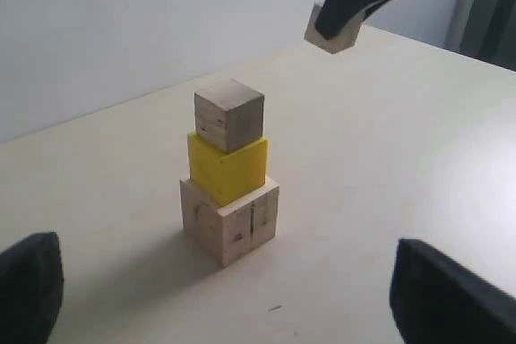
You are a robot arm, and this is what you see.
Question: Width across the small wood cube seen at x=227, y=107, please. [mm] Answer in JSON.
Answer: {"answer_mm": 66}

